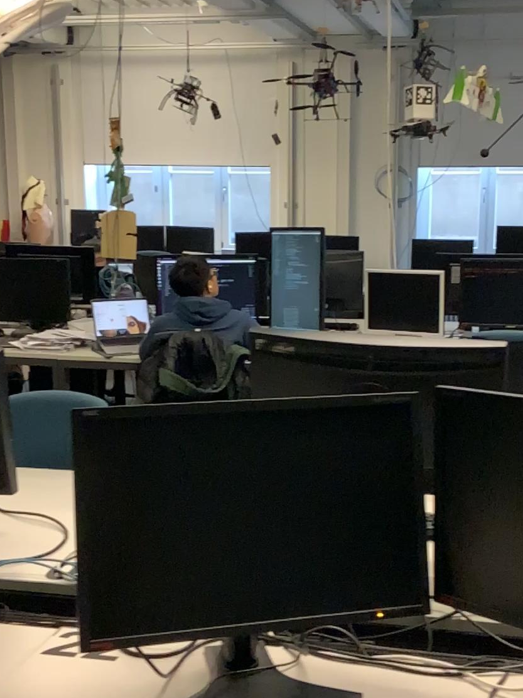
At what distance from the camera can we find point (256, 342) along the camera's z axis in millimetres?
2218

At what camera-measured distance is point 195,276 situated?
15.7ft

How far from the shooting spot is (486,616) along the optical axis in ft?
5.19

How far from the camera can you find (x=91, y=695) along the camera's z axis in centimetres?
163

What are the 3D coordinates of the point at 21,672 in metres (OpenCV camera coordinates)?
(-0.41, 0.55, 1.71)

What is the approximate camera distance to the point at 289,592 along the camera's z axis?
1558 millimetres

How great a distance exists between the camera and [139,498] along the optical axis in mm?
1514

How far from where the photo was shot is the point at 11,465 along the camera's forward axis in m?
2.94

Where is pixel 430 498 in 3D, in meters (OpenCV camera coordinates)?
(0.28, 0.25, 1.64)

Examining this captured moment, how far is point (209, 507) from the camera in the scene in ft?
5.07

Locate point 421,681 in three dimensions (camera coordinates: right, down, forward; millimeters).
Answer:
(268, 559, 1657)

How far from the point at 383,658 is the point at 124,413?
2.14ft

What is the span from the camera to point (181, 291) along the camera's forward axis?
4.79 metres
